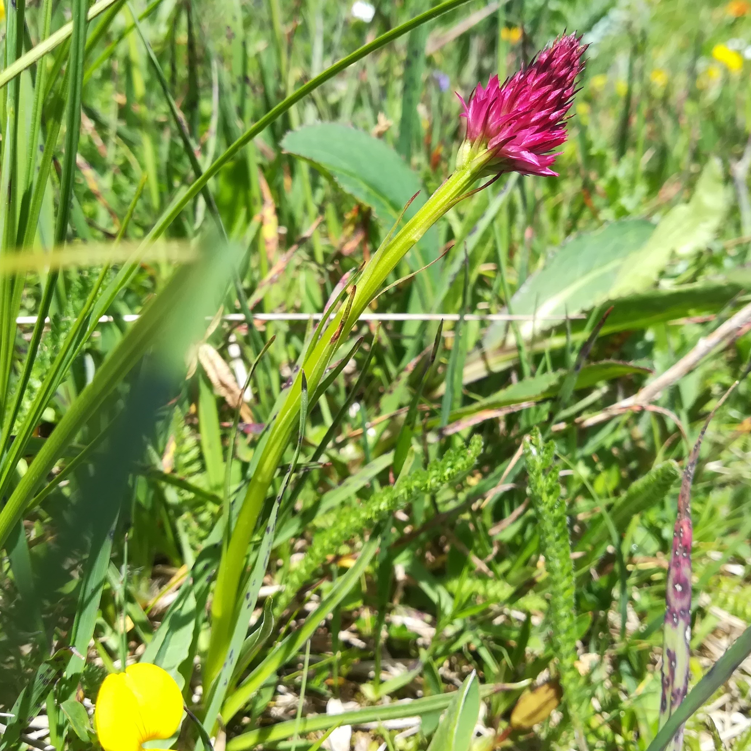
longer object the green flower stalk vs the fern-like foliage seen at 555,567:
the green flower stalk
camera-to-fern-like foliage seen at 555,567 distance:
21 cm
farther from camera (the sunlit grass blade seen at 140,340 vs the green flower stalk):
the green flower stalk
